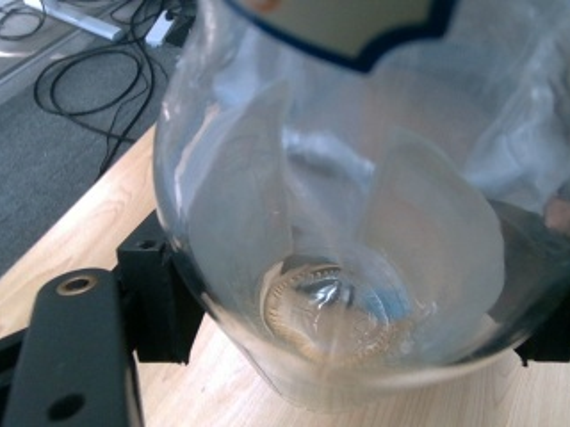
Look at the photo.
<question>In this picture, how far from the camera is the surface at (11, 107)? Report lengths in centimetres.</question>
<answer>146.9 cm from the camera.</answer>
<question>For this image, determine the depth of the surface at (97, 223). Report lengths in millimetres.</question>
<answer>I'd say 464 mm.</answer>
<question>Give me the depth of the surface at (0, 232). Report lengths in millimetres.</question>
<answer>The depth is 1193 mm.</answer>
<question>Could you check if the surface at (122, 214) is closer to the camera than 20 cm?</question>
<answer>No</answer>
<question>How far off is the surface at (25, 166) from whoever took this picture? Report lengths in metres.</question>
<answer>That's 1.323 m.</answer>
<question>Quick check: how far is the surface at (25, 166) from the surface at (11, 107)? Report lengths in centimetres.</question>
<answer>30.5 cm</answer>
